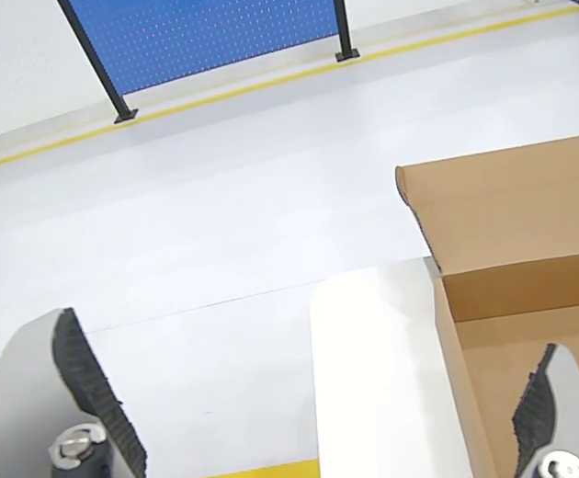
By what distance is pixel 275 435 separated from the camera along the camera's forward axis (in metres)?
1.069

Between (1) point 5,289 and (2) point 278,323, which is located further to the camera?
(1) point 5,289

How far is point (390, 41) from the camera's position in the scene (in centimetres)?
273.0

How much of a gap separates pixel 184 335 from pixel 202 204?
2.266 ft

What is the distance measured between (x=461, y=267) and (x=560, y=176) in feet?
0.800

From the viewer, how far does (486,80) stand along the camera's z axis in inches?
84.17

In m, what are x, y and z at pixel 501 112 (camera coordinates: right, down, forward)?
(0.878, -0.523, 1.889)

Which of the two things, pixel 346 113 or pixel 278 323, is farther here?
pixel 346 113

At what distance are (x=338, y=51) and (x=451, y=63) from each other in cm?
69.9

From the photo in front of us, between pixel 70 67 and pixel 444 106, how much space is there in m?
2.080

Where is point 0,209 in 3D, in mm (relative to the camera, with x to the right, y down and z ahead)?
(-1528, -158, 2426)

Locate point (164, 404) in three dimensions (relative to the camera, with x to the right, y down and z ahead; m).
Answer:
(-0.365, 0.471, 1.226)

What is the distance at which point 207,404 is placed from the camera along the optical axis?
1188mm

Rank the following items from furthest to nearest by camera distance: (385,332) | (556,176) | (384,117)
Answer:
(384,117)
(556,176)
(385,332)

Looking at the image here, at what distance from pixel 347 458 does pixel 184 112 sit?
104.42 inches

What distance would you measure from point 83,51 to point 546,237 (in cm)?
284.6

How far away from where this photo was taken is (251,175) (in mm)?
2021

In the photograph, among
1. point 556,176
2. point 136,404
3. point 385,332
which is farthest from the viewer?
point 136,404

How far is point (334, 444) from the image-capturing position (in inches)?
14.51

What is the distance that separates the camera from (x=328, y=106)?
7.669 feet

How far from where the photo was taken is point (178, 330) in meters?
1.435

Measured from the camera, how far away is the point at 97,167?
248.9cm
